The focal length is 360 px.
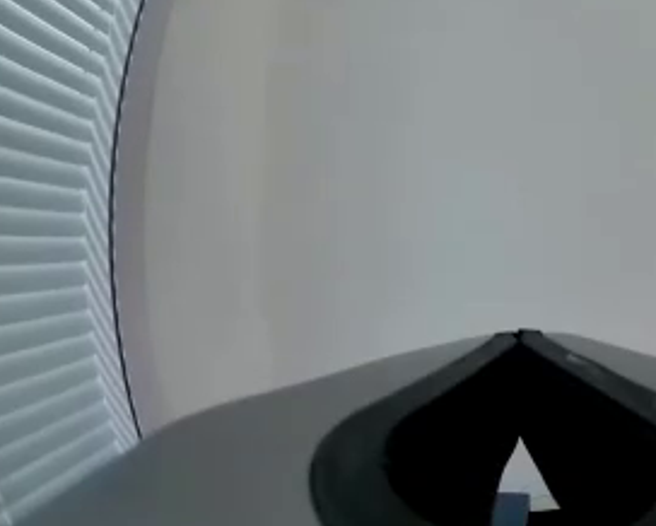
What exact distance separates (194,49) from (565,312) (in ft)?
2.21

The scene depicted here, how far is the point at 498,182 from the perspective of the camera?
20.65 inches

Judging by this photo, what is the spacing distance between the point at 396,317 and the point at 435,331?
0.07m

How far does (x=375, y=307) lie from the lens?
0.61 metres

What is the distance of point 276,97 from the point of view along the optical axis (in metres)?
0.63

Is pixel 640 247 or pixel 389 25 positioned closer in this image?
pixel 640 247

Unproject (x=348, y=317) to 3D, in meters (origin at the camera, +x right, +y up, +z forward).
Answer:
(0.031, -0.088, 0.628)

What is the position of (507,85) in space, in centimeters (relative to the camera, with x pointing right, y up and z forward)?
(27.6, 28.9, 49.7)

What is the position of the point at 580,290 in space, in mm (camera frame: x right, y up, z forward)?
(392, -67, 504)

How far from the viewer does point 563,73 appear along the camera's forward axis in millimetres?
461

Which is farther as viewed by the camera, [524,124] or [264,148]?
[264,148]

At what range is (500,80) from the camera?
0.50 metres

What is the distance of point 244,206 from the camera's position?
0.62 m

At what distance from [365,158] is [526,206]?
27.7cm

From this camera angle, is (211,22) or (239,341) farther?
(239,341)

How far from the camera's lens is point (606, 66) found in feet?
1.41

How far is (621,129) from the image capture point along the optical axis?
440 millimetres

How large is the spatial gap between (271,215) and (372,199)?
174mm

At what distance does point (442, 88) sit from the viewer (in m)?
0.53

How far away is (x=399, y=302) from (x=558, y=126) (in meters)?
0.40

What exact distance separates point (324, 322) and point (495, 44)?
55.2 cm
